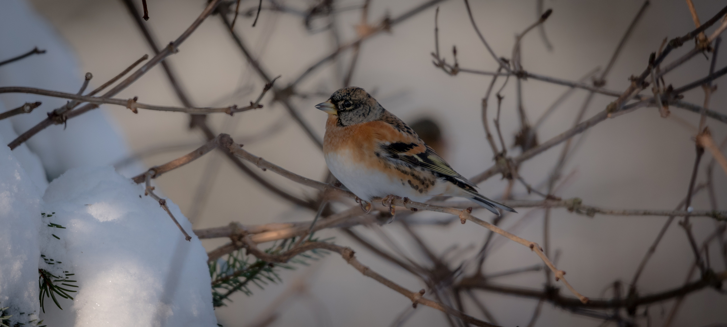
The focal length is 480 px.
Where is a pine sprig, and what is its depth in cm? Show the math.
Location: (251, 271)
Edge pixels: (212, 284), (323, 251)
Size in the image = sqrt((323 - 212)^2 + (284 - 251)^2) = 116 px
Real size ≈ 8.0 cm
Distance from the camera = focal length * real size / size in the image = 480 * 8.0 / 116 = 33.1 cm
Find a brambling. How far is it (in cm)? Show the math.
Location: (387, 154)
Edge pixels: (315, 106), (515, 211)
Size in the image = sqrt((515 - 315)^2 + (211 - 106)^2) = 226 px
Real size ≈ 16.0 cm
Distance from the camera = focal length * real size / size in the image = 480 * 16.0 / 226 = 34.0 cm
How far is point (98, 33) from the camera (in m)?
0.426
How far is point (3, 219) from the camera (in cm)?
19.3
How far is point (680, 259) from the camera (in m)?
0.482
